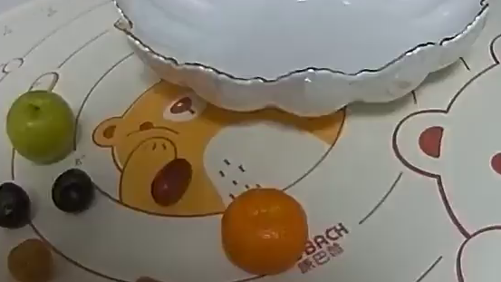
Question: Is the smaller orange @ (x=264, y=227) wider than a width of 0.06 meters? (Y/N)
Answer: N

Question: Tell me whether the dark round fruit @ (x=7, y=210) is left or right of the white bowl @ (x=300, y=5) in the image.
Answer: left

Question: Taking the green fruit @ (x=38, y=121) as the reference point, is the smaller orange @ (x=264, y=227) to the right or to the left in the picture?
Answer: right

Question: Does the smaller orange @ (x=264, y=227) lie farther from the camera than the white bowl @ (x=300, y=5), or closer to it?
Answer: closer

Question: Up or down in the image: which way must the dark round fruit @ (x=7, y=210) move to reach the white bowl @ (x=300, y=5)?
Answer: up

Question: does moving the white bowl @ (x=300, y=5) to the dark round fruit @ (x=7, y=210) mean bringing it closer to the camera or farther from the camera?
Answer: closer

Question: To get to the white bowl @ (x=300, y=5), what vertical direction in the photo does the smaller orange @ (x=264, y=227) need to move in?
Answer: up

